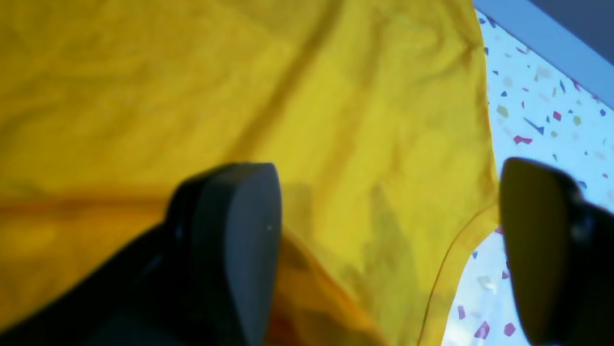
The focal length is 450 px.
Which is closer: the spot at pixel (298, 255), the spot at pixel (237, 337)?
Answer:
The spot at pixel (237, 337) is nearer the lens.
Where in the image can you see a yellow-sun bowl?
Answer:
There isn't a yellow-sun bowl in this view.
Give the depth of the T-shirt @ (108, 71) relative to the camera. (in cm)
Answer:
I'd estimate 27.4 cm.
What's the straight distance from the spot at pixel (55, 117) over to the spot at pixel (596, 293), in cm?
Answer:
I'd say 26.2 cm.
